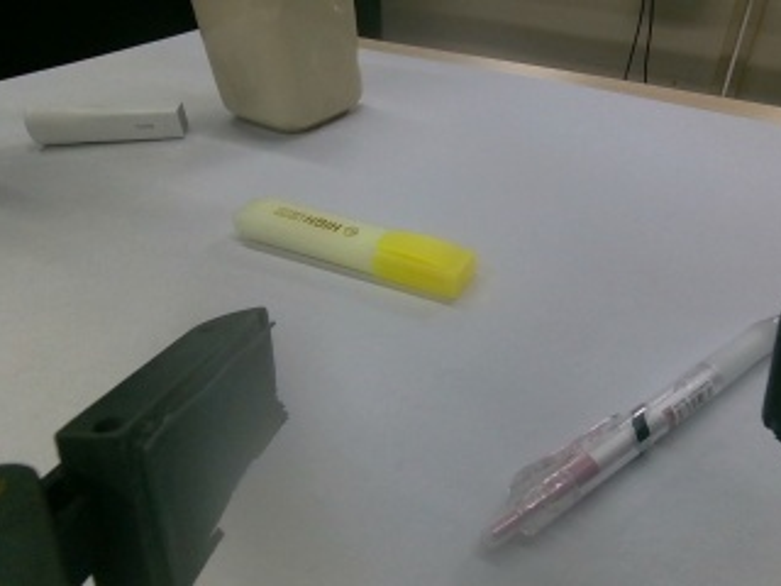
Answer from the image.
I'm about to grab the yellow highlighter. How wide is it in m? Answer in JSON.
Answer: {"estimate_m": 0.022}
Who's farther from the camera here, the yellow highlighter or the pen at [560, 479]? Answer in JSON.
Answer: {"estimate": "yellow highlighter"}
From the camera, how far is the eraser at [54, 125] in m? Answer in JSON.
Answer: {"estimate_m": 0.335}
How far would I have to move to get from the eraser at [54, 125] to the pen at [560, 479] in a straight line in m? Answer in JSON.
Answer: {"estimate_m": 0.378}
